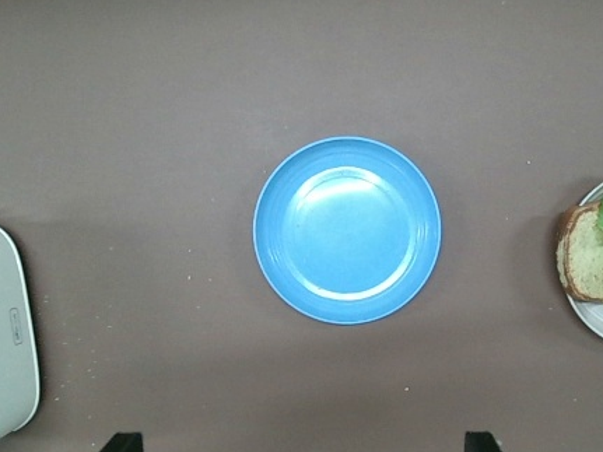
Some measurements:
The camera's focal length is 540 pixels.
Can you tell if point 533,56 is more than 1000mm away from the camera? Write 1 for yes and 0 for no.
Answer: 0
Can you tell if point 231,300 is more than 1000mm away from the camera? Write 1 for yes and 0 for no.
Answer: 0
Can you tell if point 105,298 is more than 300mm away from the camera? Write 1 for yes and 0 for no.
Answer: 1
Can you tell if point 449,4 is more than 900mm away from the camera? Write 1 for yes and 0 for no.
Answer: 0
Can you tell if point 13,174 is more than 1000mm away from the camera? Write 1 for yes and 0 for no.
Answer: 0
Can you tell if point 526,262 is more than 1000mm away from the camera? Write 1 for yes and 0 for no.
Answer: 0
